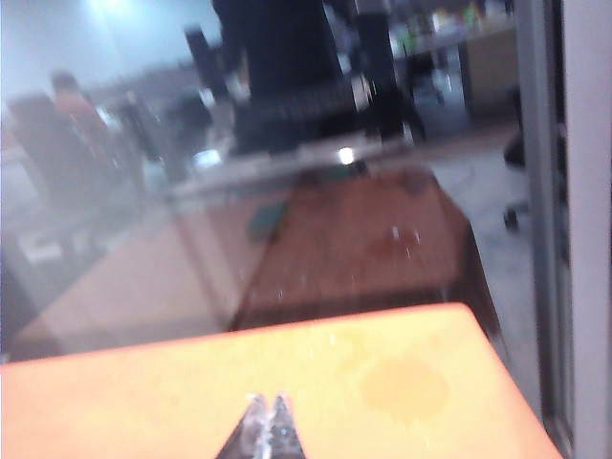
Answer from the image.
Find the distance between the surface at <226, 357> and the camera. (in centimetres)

Close to 53.7cm.

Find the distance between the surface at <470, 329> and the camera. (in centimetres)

Close to 47.3cm.

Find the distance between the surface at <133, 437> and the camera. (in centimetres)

Close to 45.7cm.

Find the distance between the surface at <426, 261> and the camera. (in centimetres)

Close to 62.1cm.

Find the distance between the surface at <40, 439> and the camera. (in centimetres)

Close to 49.0cm.

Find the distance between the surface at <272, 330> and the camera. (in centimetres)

Close to 56.3cm.

